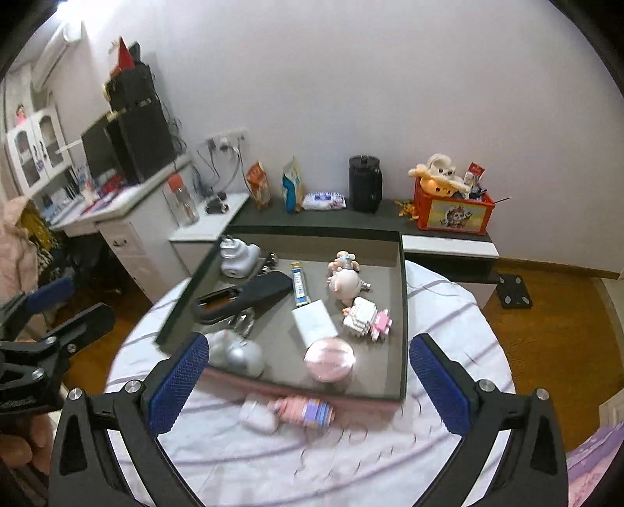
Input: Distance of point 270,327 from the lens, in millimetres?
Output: approximately 304mm
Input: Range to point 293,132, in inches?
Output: approximately 38.0in
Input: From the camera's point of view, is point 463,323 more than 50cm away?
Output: no
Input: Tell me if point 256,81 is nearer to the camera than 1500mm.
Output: yes
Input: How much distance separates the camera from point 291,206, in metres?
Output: approximately 1.064m
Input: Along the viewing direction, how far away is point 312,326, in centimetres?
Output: approximately 26.8cm
